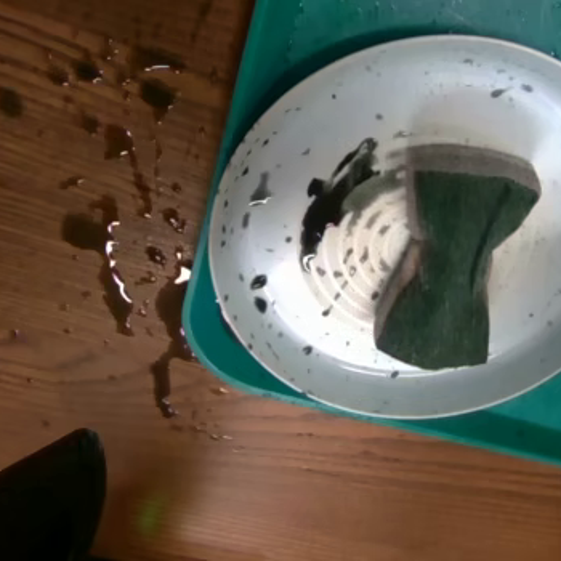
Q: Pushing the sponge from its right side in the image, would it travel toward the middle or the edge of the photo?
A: the middle
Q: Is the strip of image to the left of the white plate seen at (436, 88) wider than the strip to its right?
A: yes
